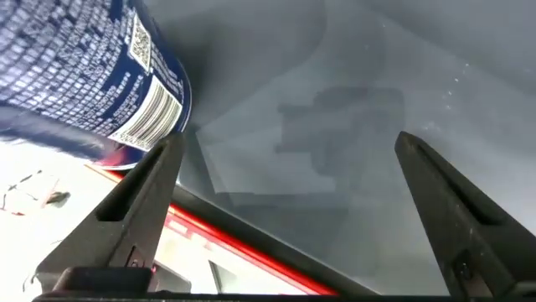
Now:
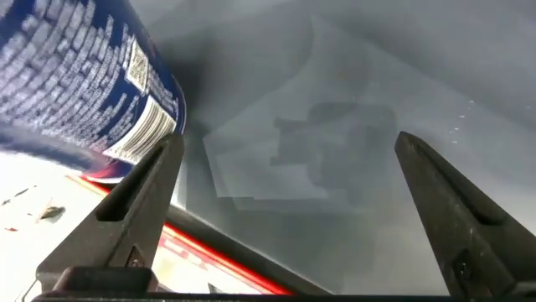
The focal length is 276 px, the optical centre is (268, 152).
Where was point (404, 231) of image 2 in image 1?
[398, 207]
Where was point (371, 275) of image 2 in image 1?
[362, 252]
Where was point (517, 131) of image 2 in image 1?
[523, 103]
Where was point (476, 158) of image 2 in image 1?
[477, 131]
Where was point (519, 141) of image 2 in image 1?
[525, 114]
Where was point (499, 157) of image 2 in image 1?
[503, 131]
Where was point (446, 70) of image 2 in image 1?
[449, 38]
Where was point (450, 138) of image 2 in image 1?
[451, 111]
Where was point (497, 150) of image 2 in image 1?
[500, 124]
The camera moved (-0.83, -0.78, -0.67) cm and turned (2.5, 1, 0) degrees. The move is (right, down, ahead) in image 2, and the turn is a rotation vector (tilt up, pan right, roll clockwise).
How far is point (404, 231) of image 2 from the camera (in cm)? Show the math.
Same point in image 1: (398, 207)
Lens distortion: small
With the camera's turn undone = (398, 207) rotated by (-2.5, -1, 0) degrees = (393, 219)
Parallax in y = 219 − 231 = -12 px
Pixels from centre = 219 − 152 = 67 px
Depth = (focal length × move down − pixels from centre × move ahead) ÷ parallax = (276 × (-0.78) − 67 × (-0.67)) ÷ (-12) = (-215.28 − (-44.89)) ÷ (-12) = -170.39 ÷ (-12) = 14.2 cm
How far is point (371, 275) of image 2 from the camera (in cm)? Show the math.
Same point in image 1: (362, 252)
Lens distortion: small
With the camera's turn undone = (362, 252) rotated by (-2.5, -1, 0) degrees = (358, 265)
Parallax in x = 358 − 371 = -13 px
Pixels from centre = 358 − 268 = 90 px
Depth = (focal length × move right − pixels from centre × move ahead) ÷ parallax = (276 × (-0.83) − 90 × (-0.67)) ÷ (-13) = (-229.08 − (-60.3)) ÷ (-13) = -168.78 ÷ (-13) = 13.0 cm
